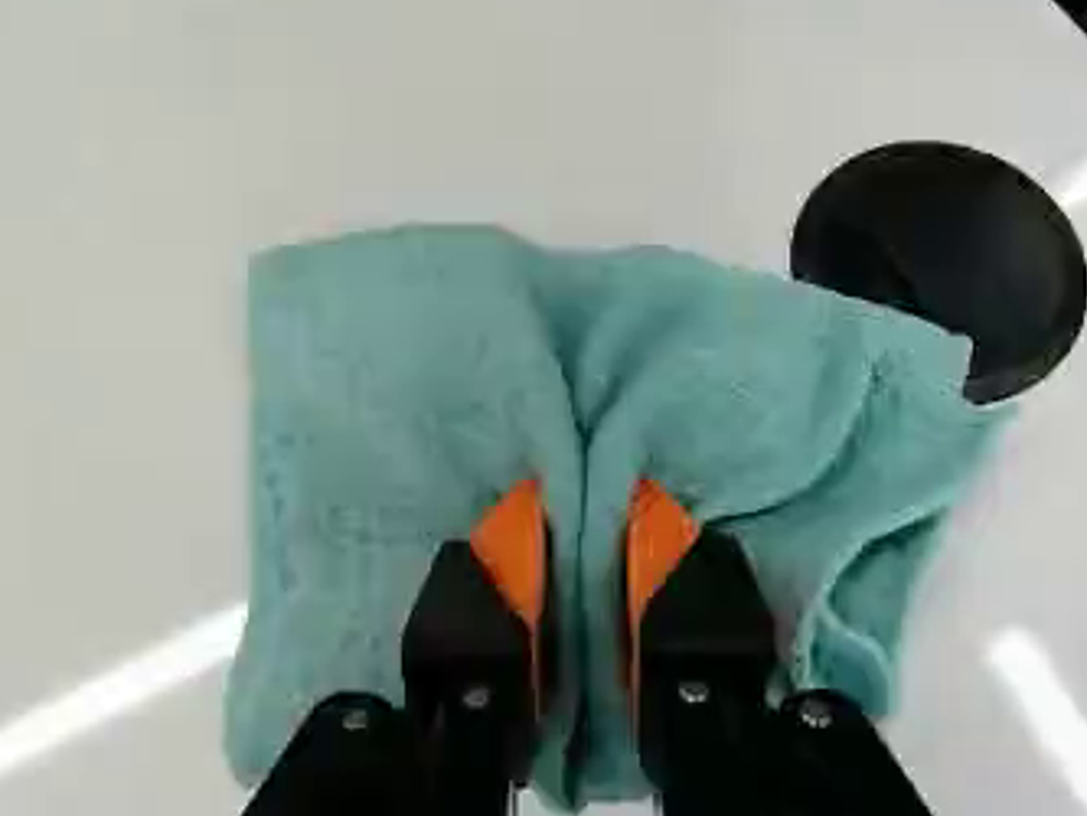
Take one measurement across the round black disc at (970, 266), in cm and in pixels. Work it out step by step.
Real size ~ 8.8 cm
Opposite edges: (832, 172), (1074, 338)
Size in the image = sqrt((1074 - 832)**2 + (338 - 172)**2) = 293 px
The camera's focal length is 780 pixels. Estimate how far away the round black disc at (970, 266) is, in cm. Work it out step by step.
Depth = focal length * real size / size in the image = 780 * 8.8 / 293 = 23.4 cm
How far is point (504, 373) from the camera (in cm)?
20.5
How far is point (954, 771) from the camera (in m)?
0.196
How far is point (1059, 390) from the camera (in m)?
0.226
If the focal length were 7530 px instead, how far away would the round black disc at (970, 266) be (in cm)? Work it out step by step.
Depth = focal length * real size / size in the image = 7530 * 8.8 / 293 = 226.2 cm
